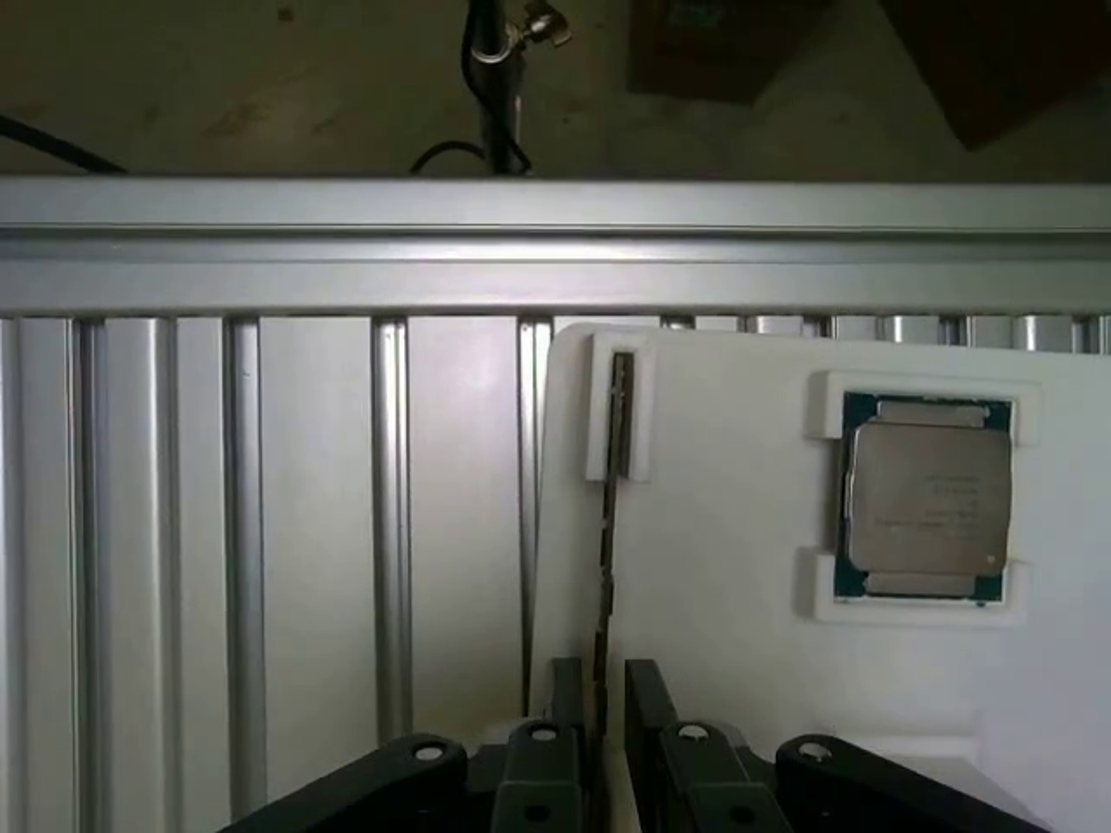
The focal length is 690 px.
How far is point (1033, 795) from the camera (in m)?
0.186
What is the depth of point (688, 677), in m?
0.182
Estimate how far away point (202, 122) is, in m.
1.014
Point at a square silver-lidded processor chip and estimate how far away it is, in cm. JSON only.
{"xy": [927, 507], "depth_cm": 17.3}
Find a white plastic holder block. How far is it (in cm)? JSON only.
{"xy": [608, 342], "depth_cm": 15.9}
